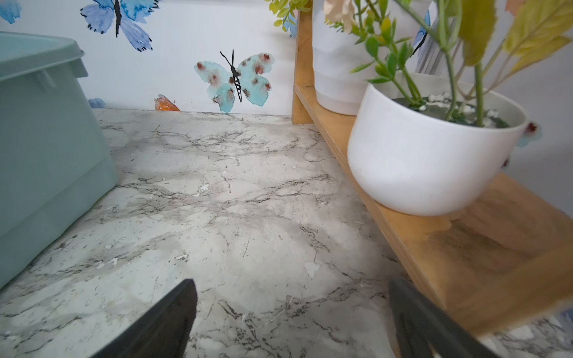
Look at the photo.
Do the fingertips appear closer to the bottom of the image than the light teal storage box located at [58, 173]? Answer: yes
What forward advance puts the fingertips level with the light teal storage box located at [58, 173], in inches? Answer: 4.0 inches
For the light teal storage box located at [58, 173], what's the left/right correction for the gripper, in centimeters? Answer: 21.1 centimeters to the left
